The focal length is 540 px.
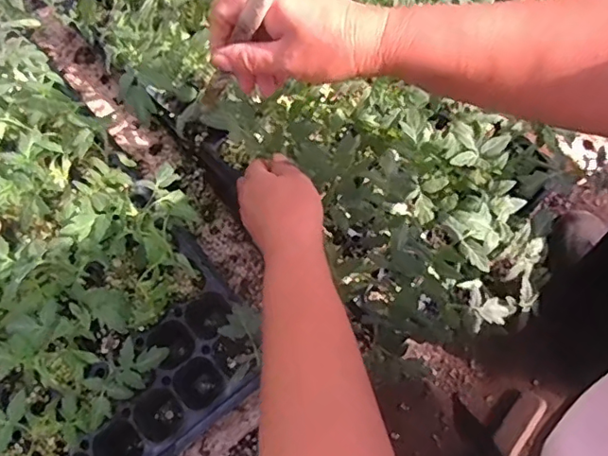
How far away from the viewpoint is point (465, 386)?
2.357ft

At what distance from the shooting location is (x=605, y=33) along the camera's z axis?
306mm

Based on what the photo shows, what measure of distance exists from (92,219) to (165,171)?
77mm

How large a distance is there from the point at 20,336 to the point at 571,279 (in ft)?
2.170

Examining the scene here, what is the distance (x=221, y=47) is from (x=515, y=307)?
1.018ft

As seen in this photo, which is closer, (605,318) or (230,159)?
(230,159)

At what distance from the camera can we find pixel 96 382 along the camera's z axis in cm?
37.4

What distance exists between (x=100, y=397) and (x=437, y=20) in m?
0.335

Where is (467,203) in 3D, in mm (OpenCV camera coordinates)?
(133, -20, 455)

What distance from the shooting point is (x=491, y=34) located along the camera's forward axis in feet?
1.044

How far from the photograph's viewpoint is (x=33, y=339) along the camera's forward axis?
1.229 feet

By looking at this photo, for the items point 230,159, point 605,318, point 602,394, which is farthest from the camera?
point 605,318

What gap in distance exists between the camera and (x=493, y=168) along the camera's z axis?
45.3 centimetres

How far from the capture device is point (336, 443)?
0.271 meters

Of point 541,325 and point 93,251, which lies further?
point 541,325

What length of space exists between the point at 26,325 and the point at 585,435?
0.352 metres

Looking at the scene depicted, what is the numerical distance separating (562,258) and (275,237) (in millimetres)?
524

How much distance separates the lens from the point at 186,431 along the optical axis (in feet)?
1.404

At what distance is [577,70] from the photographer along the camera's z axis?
311mm

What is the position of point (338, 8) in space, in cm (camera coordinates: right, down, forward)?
(2.0, -13.4, 32.8)

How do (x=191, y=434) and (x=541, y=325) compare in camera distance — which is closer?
(x=191, y=434)

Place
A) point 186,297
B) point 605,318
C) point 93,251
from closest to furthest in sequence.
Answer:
point 93,251, point 186,297, point 605,318

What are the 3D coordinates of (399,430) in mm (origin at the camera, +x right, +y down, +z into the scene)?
(118, 257, 697)
